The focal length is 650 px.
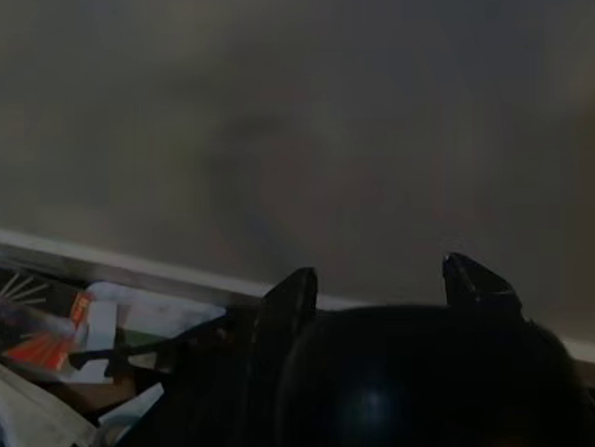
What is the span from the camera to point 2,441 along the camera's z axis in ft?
2.290

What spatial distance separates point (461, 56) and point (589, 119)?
0.270 ft

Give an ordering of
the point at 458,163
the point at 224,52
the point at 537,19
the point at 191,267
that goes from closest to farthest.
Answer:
the point at 537,19 → the point at 224,52 → the point at 458,163 → the point at 191,267

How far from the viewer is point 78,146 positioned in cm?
49.4

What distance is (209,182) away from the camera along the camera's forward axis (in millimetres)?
502

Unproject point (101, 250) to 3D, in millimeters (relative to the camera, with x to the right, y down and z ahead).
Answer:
(-219, 29, 728)

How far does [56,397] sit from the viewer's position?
73.1 centimetres

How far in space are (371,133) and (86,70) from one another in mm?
180

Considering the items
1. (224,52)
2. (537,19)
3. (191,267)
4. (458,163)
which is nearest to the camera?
(537,19)

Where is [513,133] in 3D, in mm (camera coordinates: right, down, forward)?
(123, -51, 357)

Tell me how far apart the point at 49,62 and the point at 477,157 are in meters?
0.271

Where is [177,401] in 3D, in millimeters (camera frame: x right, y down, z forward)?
(-133, 198, 733)

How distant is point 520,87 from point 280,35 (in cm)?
12.6

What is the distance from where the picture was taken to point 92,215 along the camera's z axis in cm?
63.7

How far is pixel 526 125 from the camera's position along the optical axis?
0.348 m

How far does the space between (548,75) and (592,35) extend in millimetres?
33

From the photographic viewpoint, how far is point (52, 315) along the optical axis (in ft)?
2.462

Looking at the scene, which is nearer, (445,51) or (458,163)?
(445,51)

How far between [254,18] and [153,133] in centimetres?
16.0

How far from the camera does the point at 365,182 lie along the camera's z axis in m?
0.445

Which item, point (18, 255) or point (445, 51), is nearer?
point (445, 51)

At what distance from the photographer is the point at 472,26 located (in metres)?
0.287
